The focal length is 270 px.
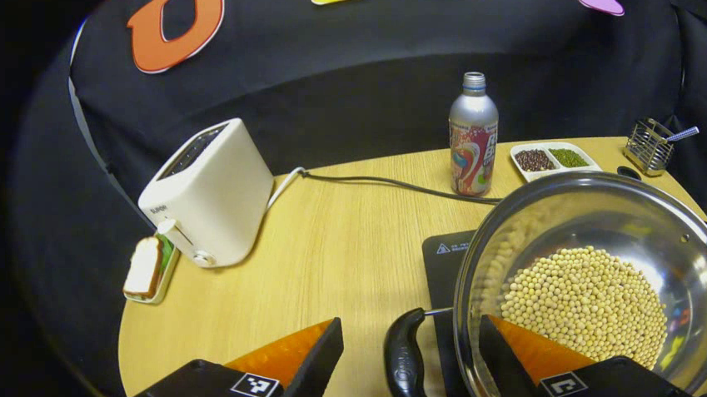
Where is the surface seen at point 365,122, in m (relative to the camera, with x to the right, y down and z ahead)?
(0.018, -0.169, 0.507)

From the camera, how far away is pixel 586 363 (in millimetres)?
54

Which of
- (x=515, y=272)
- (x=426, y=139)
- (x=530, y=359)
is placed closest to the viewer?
(x=530, y=359)

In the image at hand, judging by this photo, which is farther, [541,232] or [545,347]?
[541,232]

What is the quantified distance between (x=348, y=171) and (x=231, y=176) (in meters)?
0.20

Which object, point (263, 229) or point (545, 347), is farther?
point (263, 229)

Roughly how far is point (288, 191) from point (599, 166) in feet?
1.76

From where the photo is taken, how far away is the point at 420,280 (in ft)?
0.87

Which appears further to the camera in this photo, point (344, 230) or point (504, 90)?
point (504, 90)

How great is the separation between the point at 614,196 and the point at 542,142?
0.941ft

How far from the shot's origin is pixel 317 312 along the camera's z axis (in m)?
0.27

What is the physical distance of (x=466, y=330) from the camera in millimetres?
120

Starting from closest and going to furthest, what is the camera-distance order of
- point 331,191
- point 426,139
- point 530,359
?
1. point 530,359
2. point 331,191
3. point 426,139

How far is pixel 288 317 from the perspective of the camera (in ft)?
0.88

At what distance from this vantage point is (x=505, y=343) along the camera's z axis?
9.2 centimetres

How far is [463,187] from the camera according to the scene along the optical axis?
0.33m

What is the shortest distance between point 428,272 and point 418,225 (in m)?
0.09

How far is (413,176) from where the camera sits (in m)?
0.41

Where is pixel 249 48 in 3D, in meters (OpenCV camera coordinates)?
(-0.216, -0.316, 0.402)

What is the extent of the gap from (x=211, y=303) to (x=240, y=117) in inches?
15.50

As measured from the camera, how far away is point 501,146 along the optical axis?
401 mm

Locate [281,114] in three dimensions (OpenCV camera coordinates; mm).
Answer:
(-150, -186, 493)

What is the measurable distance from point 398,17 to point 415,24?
0.117 feet
